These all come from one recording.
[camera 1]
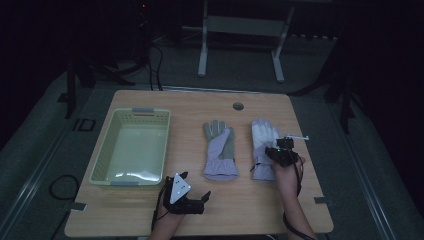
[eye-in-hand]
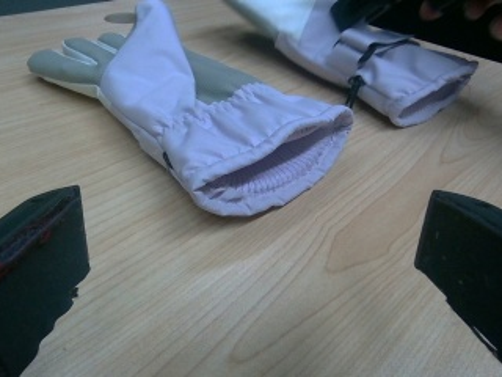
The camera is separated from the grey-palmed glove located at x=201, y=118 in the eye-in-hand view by 18.6 centimeters.
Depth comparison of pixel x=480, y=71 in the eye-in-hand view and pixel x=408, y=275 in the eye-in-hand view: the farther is pixel x=480, y=71 in the eye-in-hand view.
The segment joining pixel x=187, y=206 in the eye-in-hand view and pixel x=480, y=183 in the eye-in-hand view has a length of 17.8 centimeters.
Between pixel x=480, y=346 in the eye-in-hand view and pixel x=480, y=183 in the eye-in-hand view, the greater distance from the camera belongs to pixel x=480, y=183 in the eye-in-hand view.
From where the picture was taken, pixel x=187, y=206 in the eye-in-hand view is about 17.7 centimeters away.
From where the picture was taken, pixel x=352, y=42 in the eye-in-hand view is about 27.0 centimeters away.
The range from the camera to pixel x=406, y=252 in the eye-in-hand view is 17.0 centimeters.
